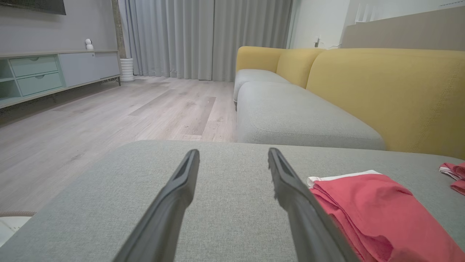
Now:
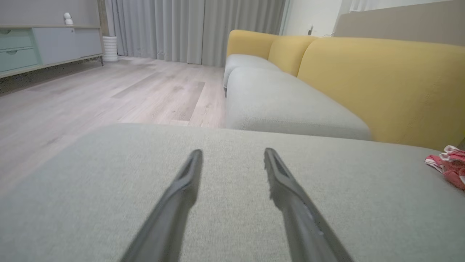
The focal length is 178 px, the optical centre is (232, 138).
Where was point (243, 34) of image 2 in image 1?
[251, 50]
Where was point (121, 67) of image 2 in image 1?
[137, 86]
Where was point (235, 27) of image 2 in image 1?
[243, 43]
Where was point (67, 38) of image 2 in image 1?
[88, 62]
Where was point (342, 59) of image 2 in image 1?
[350, 70]
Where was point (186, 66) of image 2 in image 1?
[198, 83]
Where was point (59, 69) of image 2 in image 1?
[80, 90]
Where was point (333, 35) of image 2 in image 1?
[340, 47]
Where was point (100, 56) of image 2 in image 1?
[118, 77]
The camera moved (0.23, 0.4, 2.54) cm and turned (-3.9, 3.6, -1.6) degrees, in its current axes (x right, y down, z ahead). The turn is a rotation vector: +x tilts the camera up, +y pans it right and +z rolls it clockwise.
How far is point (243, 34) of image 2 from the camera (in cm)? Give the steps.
Match in image 1: (251, 50)
Lens distortion: small
Without the rotation = (251, 50) rotated by (3.9, -3.6, 1.6) degrees = (243, 35)
Disparity in y = 35 − 34 = 1 px, too small to triangulate
Depth ≈ 265.4 cm
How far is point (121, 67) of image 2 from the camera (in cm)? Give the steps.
Match in image 1: (137, 86)
Lens distortion: small
Without the rotation = (137, 86) rotated by (3.9, -3.6, 1.6) degrees = (121, 67)
Disparity in x = 121 − 121 = 0 px, too small to triangulate
Depth ≈ 254.7 cm
